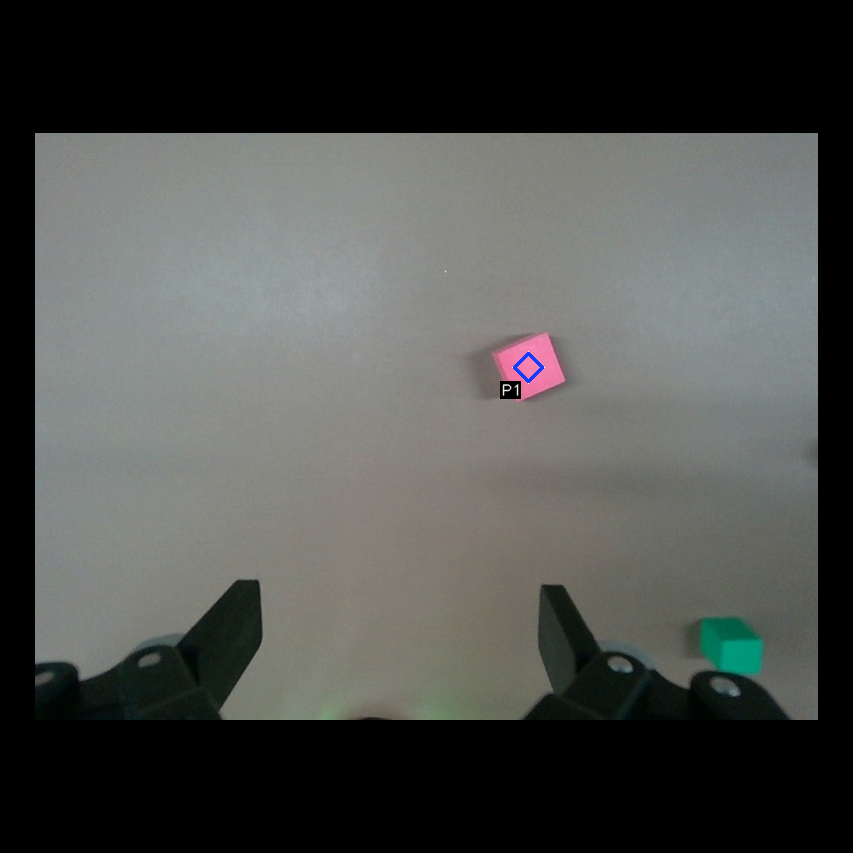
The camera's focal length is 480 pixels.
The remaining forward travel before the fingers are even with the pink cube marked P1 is 37.6 centimetres.
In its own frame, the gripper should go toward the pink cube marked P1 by 11.9 centimetres right and 10.2 centimetres up.
